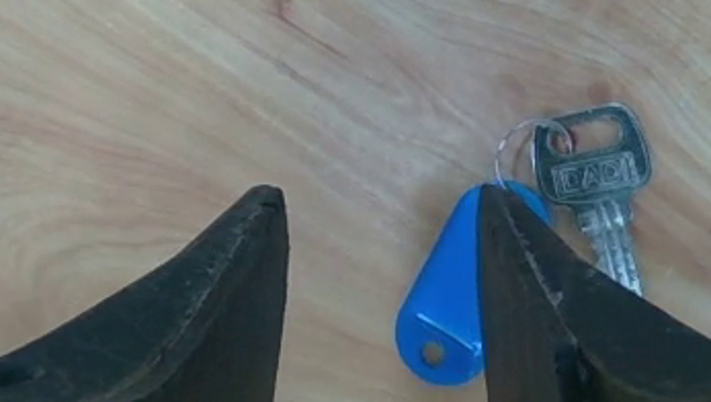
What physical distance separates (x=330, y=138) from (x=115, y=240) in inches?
2.45

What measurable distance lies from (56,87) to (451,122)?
0.343 feet

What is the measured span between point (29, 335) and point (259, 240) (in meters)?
0.136

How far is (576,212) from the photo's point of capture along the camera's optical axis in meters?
0.191

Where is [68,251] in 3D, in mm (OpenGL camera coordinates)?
(-73, -12, -229)

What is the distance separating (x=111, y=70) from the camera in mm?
224

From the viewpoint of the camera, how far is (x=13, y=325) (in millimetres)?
235

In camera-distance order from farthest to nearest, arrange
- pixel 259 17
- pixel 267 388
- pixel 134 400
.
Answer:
pixel 259 17
pixel 267 388
pixel 134 400

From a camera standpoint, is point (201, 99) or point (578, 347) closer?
point (578, 347)

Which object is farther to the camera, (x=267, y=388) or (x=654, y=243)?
(x=654, y=243)

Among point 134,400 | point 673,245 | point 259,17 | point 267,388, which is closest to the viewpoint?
point 134,400

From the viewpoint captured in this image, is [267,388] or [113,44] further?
[113,44]

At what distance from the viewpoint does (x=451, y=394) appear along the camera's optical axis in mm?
202

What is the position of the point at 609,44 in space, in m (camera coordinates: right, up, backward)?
(0.056, 0.034, -0.188)

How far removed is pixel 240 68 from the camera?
214mm

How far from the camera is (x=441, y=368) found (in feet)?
0.654

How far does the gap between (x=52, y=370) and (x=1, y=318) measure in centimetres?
17.3

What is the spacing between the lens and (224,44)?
21.5cm

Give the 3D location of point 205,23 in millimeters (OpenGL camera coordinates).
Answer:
(-37, 44, -216)

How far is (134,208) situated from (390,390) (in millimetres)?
78

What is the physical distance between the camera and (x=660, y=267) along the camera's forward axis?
0.187 meters

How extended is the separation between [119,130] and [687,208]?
137 millimetres

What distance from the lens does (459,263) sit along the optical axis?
197 millimetres
